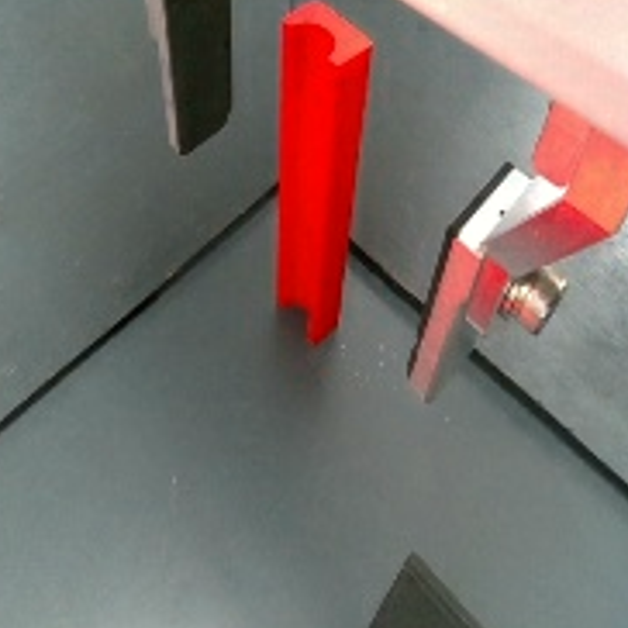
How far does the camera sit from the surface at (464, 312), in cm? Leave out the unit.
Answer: 12.6
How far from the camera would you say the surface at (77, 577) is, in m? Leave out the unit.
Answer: 0.267
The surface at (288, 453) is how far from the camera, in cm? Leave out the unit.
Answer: 31.1
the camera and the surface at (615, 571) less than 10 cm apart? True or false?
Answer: false
